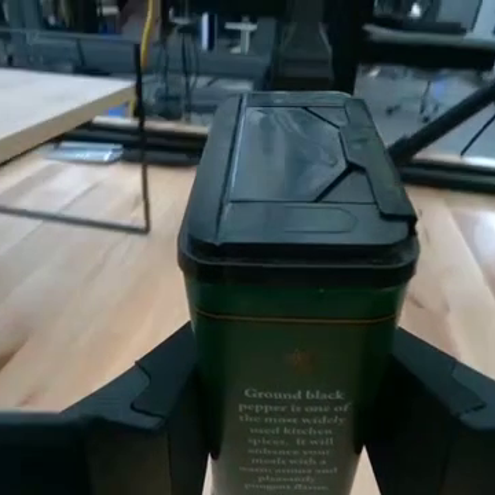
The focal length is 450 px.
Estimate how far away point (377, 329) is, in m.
0.06
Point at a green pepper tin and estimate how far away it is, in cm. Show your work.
Location: (299, 275)
Opposite edges: (187, 293), (403, 293)
Size in the image = 403 - 187 = 216 px
Physical size ~ 2.9 cm
Depth = focal length * physical size / size in the image = 450 * 2.9 / 216 = 6.0 cm
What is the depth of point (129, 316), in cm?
34.3
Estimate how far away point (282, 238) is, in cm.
5.6
